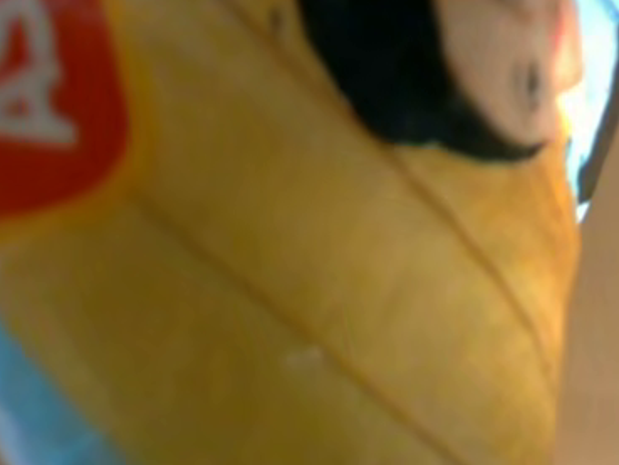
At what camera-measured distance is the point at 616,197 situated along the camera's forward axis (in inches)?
18.75

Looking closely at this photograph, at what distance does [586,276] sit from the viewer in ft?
1.665

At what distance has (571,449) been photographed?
544 millimetres

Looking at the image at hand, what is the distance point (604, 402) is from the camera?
510mm

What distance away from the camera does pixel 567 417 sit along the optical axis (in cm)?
54.1

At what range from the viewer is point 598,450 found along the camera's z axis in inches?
20.59

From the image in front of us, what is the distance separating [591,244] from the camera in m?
0.500

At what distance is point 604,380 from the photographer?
0.507m
